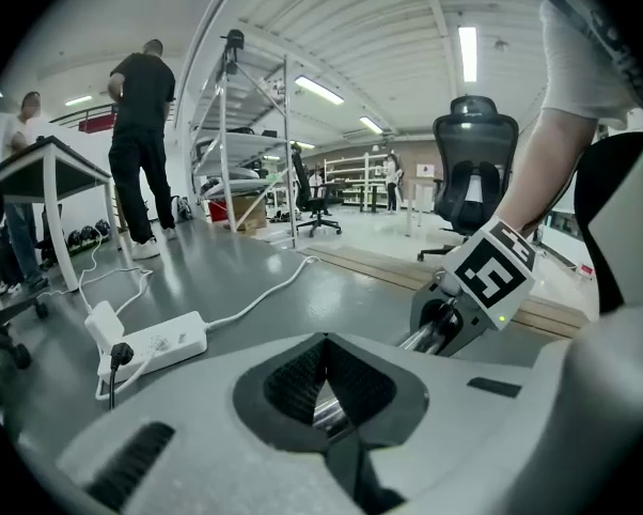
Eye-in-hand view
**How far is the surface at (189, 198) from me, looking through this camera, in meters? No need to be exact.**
2.19m or so.

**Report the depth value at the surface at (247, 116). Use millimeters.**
About 1311mm from the camera.

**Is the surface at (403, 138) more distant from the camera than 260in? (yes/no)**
no

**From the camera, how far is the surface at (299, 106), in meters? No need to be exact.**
It's 3.18m away.

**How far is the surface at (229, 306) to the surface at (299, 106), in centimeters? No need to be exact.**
492cm

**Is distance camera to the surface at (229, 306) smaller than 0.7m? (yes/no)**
yes

